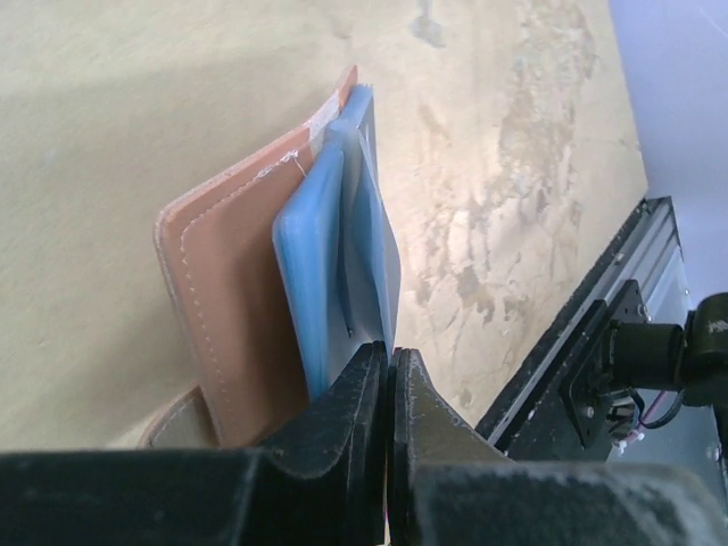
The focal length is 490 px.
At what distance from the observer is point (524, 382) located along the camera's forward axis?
37.2cm

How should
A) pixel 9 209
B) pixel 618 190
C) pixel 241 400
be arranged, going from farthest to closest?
pixel 618 190, pixel 9 209, pixel 241 400

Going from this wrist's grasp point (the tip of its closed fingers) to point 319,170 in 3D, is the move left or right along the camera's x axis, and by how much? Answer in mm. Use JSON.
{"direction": "left", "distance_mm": 19}

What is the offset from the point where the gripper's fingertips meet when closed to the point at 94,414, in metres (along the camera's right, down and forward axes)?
(-0.103, 0.025, 0.034)

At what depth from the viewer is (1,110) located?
170 mm

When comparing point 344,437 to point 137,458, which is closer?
point 137,458

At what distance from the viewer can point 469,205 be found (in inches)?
13.14

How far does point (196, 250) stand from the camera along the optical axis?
95 mm

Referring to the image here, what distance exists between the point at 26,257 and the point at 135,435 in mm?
72

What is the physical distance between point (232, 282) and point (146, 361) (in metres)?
0.110

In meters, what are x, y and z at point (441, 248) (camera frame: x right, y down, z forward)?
(0.051, -0.016, 0.313)

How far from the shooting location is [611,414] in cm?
45.0

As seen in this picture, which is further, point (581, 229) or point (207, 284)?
point (581, 229)

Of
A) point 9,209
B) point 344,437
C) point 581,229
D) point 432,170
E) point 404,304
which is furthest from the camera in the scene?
point 581,229

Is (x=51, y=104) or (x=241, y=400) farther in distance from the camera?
(x=51, y=104)

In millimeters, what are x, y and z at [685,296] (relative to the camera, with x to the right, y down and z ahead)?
(461, 34, 655)

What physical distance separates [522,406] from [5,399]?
31.6cm

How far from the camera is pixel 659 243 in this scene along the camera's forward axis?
59.4 cm

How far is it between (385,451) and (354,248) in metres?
0.051

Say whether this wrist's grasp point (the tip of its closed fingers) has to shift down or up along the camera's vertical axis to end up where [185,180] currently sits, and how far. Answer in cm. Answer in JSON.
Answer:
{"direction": "up", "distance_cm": 6.3}

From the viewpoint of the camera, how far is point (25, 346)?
17.0 centimetres

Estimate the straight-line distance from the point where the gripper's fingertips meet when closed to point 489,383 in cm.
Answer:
21.6

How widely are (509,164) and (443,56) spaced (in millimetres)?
98

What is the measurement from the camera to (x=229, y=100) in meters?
0.221

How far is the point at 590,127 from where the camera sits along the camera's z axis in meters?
0.480

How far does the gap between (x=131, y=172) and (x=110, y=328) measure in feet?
0.191

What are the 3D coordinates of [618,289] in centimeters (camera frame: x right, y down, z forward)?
(27.1, 1.8, 49.5)
